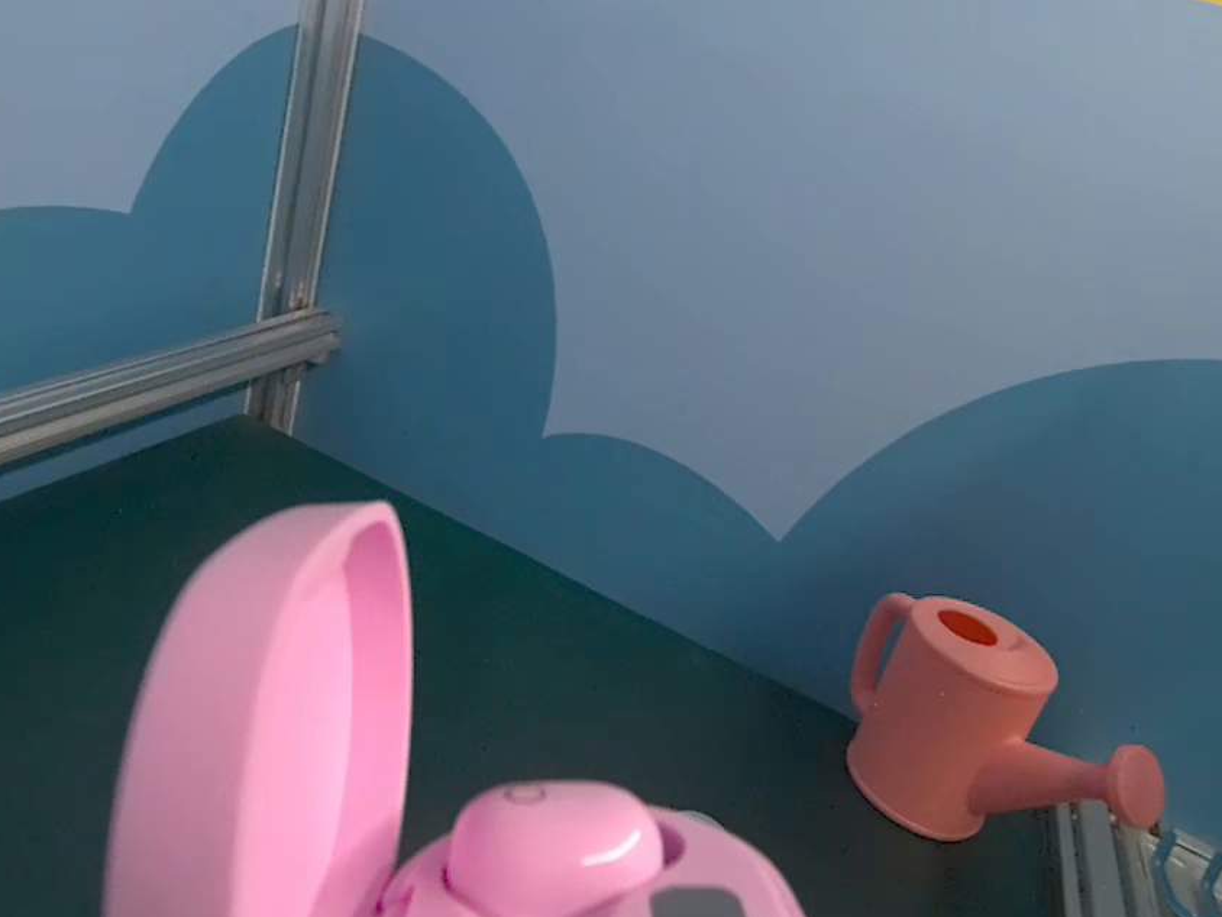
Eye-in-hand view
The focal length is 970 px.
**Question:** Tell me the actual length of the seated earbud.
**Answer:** 1.9 centimetres

